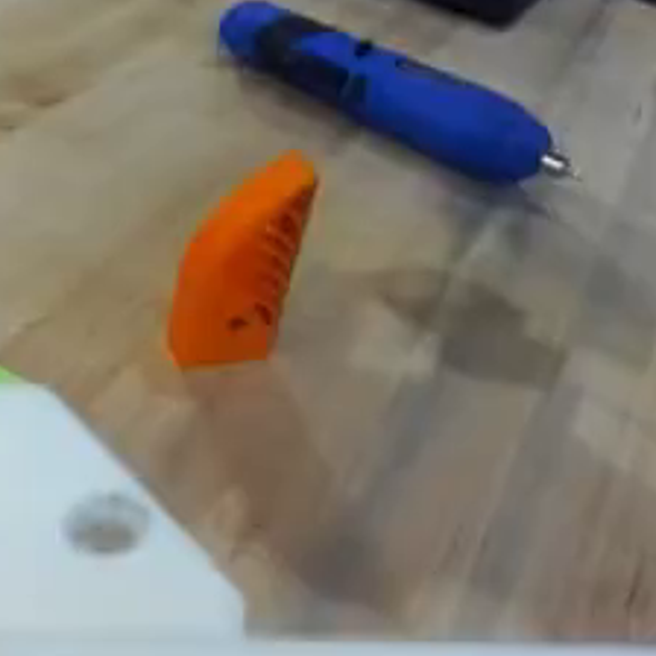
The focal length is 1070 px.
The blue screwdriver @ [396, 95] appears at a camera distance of 58.3 centimetres.
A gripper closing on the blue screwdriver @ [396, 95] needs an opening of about 4.0 centimetres.
